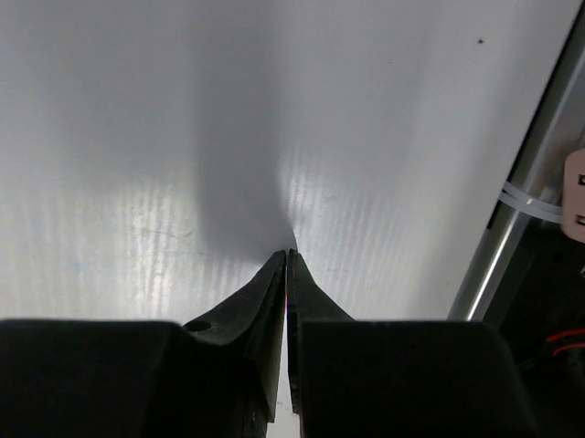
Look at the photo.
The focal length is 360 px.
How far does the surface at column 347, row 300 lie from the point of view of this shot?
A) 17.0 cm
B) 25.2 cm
A
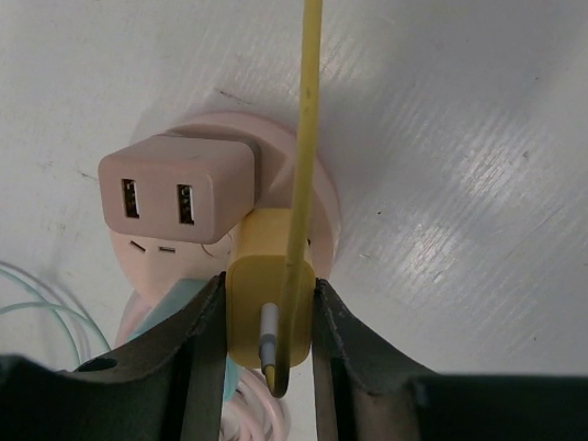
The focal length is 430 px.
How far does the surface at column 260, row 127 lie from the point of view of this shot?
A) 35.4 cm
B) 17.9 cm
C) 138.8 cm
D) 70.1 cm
B
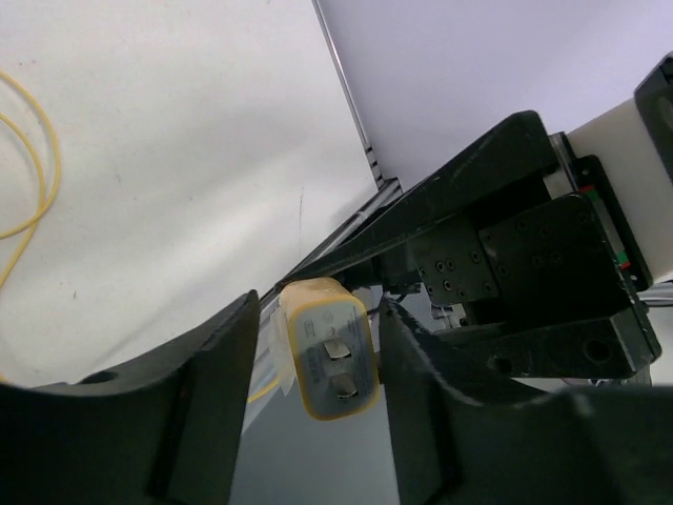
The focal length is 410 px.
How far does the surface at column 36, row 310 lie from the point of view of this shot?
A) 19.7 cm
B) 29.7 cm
B
